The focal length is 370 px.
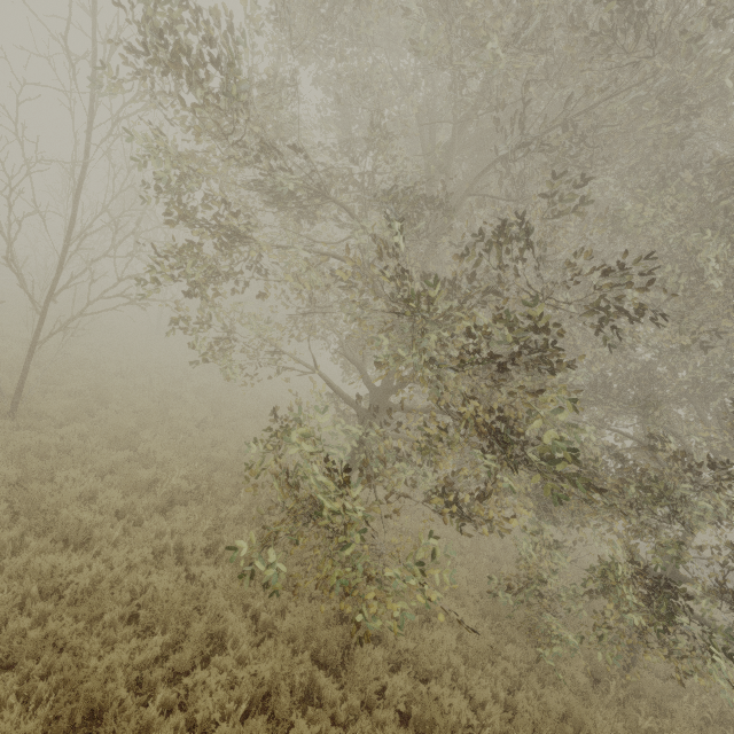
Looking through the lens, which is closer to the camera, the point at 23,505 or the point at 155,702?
the point at 155,702

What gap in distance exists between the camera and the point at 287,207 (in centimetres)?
780

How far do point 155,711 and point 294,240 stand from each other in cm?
803

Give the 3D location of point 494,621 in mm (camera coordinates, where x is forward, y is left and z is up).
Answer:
(8359, -2913, -5786)

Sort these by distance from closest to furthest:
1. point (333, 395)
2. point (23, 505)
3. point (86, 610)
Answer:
point (86, 610) → point (23, 505) → point (333, 395)

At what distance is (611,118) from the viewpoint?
6719 millimetres

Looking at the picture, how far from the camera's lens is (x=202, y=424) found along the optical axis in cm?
1301

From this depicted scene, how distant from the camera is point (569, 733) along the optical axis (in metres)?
5.71

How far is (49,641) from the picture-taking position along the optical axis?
4676mm

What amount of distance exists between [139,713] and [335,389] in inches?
254

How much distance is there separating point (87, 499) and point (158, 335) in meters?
17.4

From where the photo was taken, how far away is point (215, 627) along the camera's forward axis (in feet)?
18.3

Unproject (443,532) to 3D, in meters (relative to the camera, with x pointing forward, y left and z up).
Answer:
(11.16, -2.32, -5.04)

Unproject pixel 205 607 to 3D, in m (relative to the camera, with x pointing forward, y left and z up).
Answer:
(6.19, 2.72, -4.05)

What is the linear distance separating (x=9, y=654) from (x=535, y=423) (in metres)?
7.27

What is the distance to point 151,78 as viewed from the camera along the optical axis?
18.8 ft

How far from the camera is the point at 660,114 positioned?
6086 mm

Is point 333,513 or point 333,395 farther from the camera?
point 333,395

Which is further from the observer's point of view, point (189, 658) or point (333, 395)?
point (333, 395)

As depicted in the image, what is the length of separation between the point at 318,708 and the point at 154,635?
2.66 metres

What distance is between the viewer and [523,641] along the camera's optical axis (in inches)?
301

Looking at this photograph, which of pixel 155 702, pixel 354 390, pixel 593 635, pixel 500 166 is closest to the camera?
pixel 155 702

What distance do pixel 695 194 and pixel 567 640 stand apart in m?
8.56
